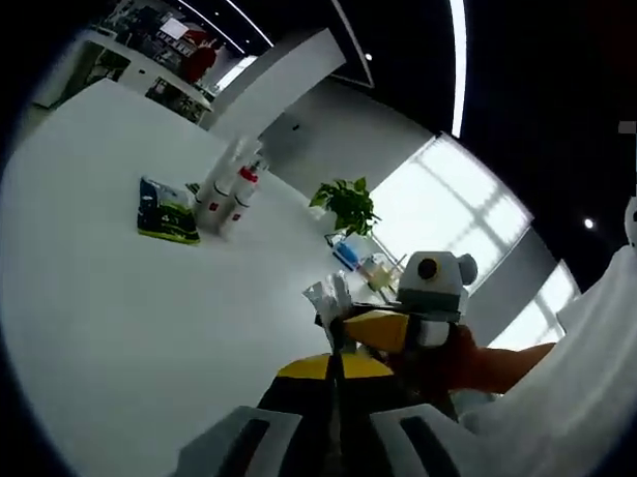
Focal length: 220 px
The direct distance between the spot at (x=338, y=322) and the potted plant at (x=349, y=202) works out to 108 cm.
Taking depth into account, the spot at (x=317, y=270) and the spot at (x=255, y=99) are 254 cm apart.
Between the potted plant at (x=349, y=202) and the spot at (x=317, y=270), the one that comes first in depth is the spot at (x=317, y=270).
The real-world distance between the spot at (x=177, y=262) and the spot at (x=273, y=119) is approximately 291 cm.
When the spot at (x=273, y=119) and the spot at (x=255, y=99) are compared by camera distance, the farther is the spot at (x=273, y=119).
